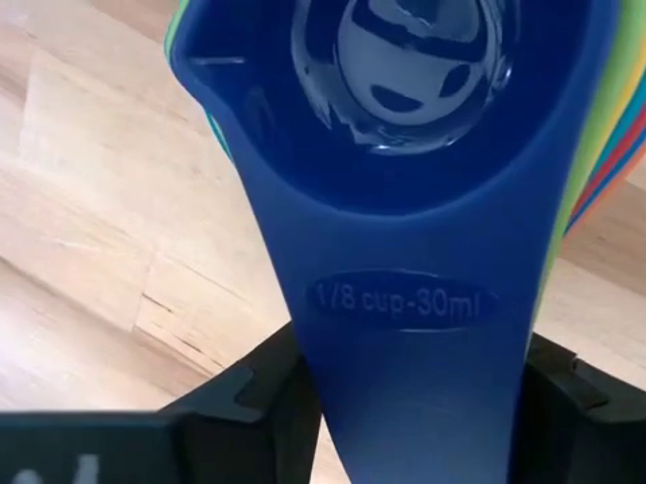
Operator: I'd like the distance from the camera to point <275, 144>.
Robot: 6.5 cm
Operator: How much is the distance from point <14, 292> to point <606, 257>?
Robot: 23.5 cm
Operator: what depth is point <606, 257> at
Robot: 12.1 cm
